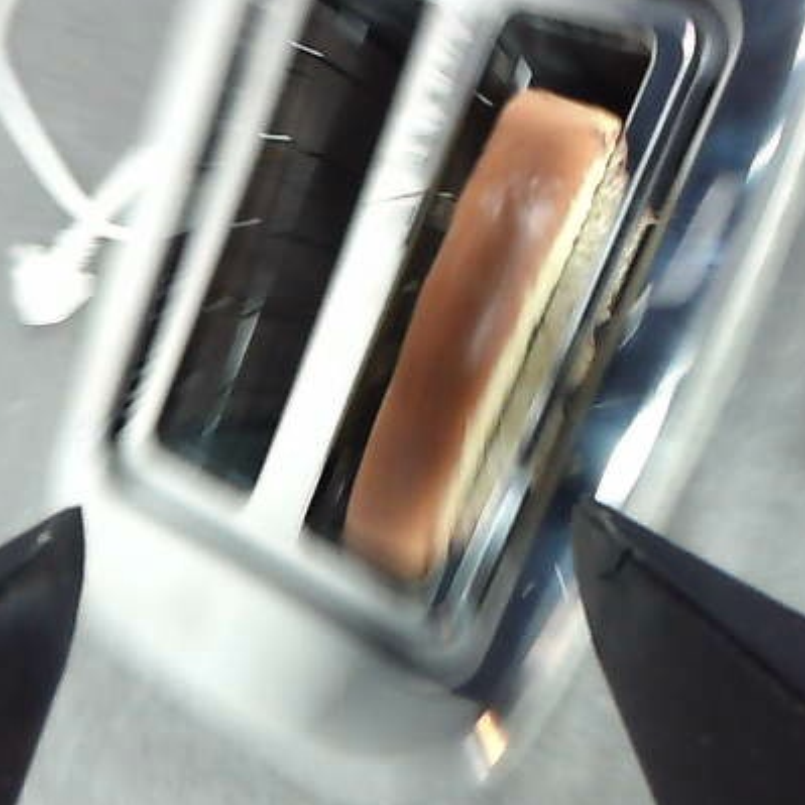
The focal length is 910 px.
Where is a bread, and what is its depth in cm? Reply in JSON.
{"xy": [541, 198], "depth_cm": 18.1}
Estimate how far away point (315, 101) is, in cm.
26.4
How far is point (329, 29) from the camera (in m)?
0.255
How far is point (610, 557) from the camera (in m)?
0.116
